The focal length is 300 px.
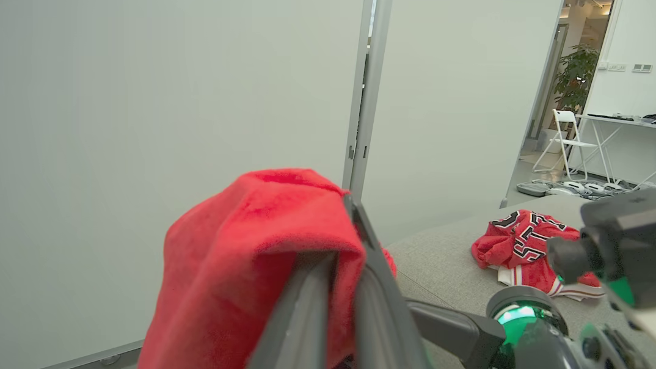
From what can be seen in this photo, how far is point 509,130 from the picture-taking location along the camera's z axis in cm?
127.2

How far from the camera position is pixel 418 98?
89.9 centimetres

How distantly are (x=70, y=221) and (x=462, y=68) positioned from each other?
109.6cm

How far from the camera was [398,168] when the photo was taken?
94.6 cm

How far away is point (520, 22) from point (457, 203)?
2.320 feet

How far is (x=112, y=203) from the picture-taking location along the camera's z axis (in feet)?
1.748

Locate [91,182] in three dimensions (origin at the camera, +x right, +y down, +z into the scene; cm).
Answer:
(-40.4, -0.3, 50.7)

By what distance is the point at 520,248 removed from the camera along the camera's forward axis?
47.5 centimetres

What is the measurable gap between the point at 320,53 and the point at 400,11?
26.5 cm

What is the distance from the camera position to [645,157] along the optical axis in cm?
285.5

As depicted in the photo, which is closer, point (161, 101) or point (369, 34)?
point (161, 101)

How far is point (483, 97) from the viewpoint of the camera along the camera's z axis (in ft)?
3.562

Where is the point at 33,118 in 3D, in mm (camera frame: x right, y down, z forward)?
(-444, -99, 437)

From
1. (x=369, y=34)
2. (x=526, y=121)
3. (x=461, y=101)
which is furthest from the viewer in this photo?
(x=526, y=121)

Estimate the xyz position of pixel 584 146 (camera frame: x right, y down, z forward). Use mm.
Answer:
(2934, -431, 3273)

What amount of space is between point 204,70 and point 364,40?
392mm

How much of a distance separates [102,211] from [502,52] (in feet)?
4.196

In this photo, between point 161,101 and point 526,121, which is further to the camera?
point 526,121

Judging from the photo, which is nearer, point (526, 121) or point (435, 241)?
point (435, 241)

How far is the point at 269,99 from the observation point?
641 mm

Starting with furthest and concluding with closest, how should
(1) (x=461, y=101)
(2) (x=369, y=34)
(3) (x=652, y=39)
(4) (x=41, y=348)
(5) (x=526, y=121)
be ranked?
(3) (x=652, y=39) > (5) (x=526, y=121) > (1) (x=461, y=101) > (2) (x=369, y=34) > (4) (x=41, y=348)

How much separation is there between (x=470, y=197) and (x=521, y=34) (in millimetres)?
651

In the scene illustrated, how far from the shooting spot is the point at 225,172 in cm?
63.3
